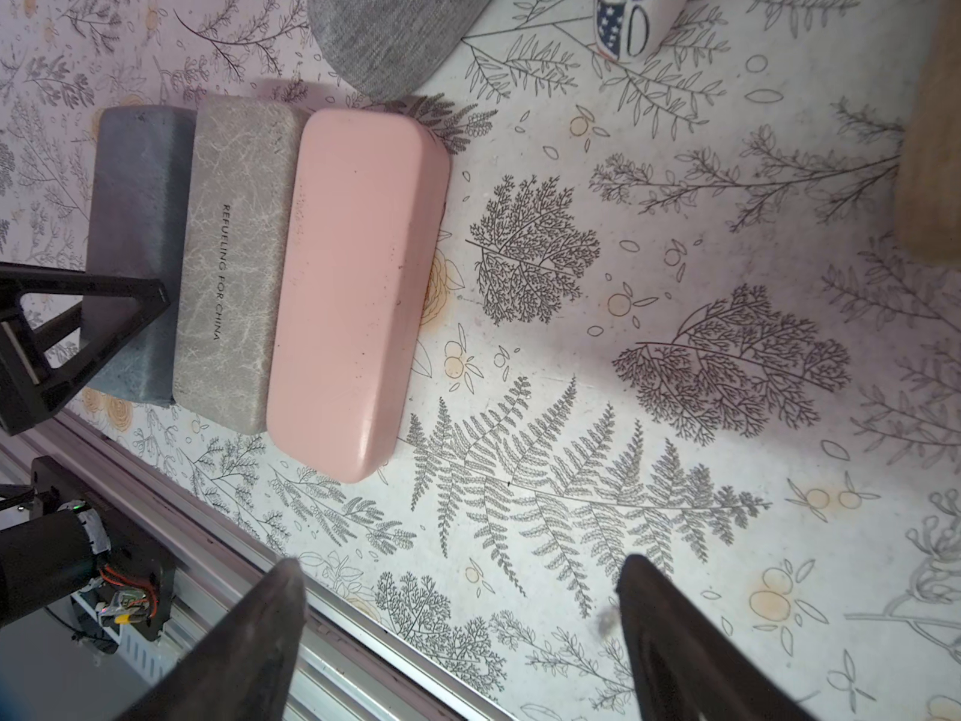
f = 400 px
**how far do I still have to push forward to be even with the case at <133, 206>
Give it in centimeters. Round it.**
19 cm ahead.

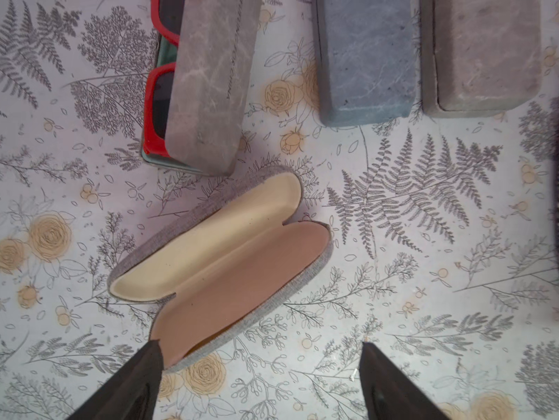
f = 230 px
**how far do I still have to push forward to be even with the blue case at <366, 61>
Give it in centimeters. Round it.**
14 cm ahead.

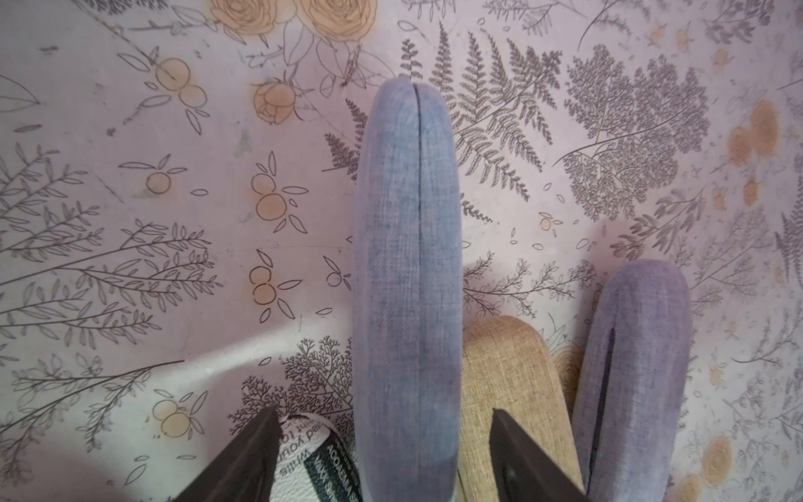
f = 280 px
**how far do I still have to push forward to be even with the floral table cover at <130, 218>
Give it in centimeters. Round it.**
4 cm ahead.

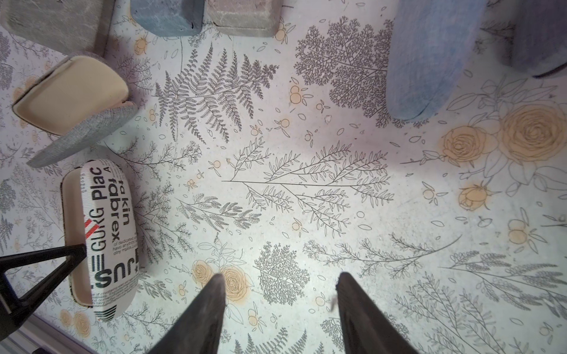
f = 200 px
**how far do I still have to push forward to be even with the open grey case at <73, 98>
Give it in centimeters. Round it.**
18 cm ahead.

